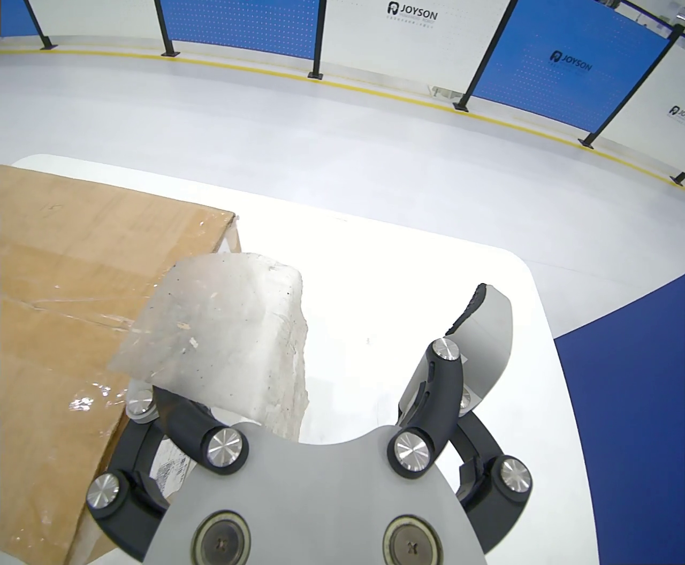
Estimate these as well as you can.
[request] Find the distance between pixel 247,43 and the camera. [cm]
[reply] 220.2 centimeters
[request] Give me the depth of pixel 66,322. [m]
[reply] 0.159 meters
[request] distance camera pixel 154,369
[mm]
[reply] 80 millimeters
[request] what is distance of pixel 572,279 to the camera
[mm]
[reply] 1407 millimeters
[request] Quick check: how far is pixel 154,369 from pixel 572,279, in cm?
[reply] 200.7 centimeters
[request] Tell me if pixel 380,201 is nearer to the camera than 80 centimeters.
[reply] no
